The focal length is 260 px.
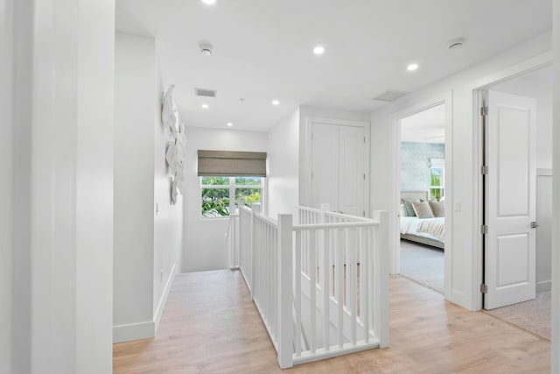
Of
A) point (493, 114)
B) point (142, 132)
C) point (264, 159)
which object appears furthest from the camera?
point (264, 159)

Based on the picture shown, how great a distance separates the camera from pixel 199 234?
17.8 ft

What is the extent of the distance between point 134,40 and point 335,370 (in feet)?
9.54

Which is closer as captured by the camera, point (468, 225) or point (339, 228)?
point (339, 228)

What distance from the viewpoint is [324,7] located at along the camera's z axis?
6.09 ft

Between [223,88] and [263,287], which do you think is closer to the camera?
[263,287]

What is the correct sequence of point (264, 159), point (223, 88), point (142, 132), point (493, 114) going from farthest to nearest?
point (264, 159) > point (223, 88) > point (493, 114) > point (142, 132)

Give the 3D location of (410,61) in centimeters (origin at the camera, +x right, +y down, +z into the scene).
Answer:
(131, -125, 262)

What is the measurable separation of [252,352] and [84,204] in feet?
6.18

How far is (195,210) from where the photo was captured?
5.43m

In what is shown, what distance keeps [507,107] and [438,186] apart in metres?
5.12

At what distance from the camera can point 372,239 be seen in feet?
6.84

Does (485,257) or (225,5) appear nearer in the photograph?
(225,5)

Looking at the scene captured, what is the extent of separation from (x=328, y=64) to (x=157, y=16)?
5.18 ft

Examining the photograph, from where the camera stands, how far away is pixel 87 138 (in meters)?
0.47

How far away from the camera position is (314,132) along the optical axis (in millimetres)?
3910

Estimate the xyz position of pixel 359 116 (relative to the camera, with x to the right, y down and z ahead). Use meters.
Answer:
(1.25, -1.11, 4.16)

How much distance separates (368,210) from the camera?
13.6 ft

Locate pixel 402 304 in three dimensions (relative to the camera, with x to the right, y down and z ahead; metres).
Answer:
(1.29, 1.23, 2.76)

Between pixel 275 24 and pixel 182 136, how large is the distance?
2.58 metres

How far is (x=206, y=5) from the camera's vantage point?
1.83 meters

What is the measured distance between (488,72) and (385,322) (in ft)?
8.20

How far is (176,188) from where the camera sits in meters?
3.33
